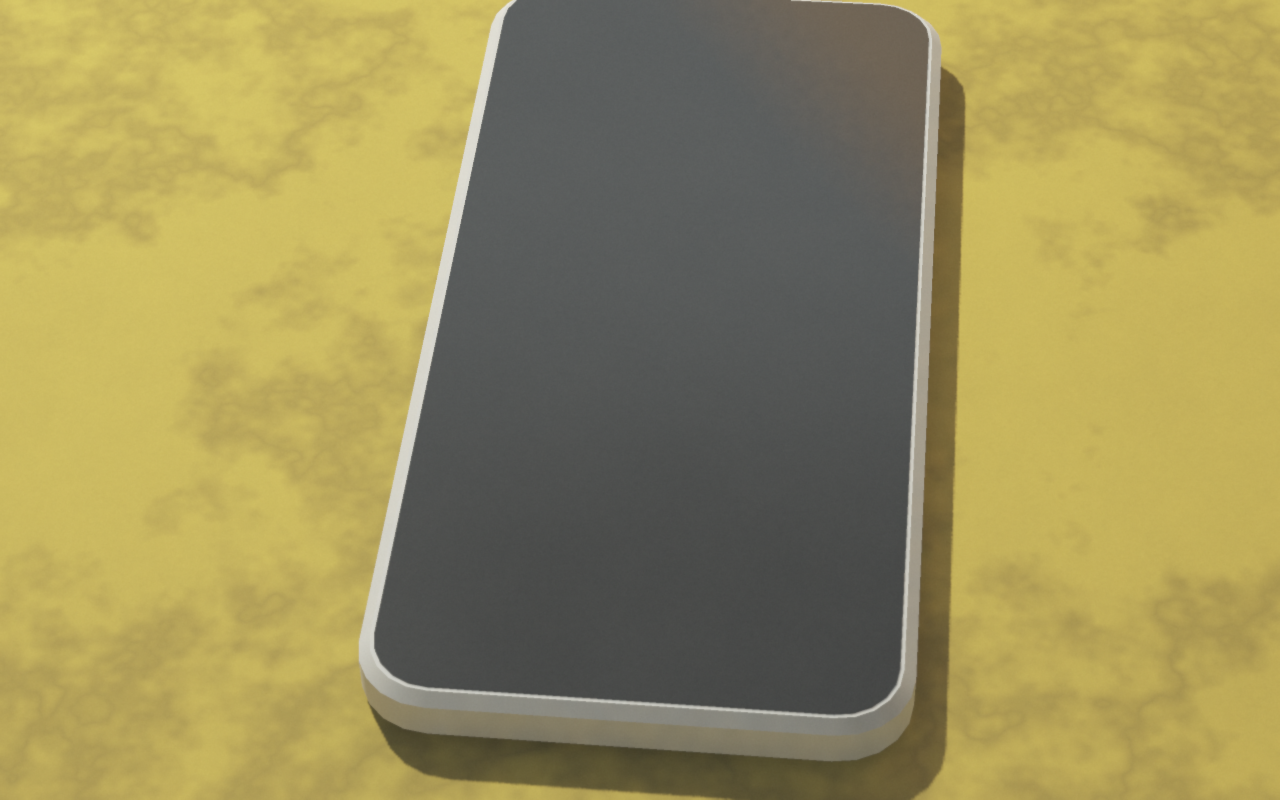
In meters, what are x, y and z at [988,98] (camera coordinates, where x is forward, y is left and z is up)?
(0.442, -0.053, 0.046)

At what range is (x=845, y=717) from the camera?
34.9 cm

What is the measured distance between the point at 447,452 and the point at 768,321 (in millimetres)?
49

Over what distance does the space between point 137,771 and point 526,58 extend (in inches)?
5.31

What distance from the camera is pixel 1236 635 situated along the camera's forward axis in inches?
14.45

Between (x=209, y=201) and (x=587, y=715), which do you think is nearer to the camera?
(x=587, y=715)

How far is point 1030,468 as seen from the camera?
38.8cm

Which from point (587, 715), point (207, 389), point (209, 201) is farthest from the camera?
point (209, 201)

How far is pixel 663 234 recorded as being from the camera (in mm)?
409

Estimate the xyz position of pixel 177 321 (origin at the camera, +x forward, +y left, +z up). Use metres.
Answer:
(0.410, 0.065, 0.011)

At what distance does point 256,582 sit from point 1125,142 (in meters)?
0.15

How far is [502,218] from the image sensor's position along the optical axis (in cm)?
41.2

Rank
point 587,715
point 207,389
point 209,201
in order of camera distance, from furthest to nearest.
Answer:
point 209,201
point 207,389
point 587,715

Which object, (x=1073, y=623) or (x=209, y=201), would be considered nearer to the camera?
(x=1073, y=623)

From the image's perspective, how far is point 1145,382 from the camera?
399 millimetres

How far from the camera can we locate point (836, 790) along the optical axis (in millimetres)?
351

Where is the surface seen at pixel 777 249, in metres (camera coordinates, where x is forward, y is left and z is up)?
(0.407, -0.019, 0.021)

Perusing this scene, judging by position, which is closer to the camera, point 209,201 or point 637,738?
point 637,738

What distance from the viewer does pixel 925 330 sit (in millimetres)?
396

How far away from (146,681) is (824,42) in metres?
0.15

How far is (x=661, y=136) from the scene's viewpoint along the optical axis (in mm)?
424

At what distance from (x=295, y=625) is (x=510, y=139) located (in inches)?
3.52

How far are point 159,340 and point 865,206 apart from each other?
0.333 ft
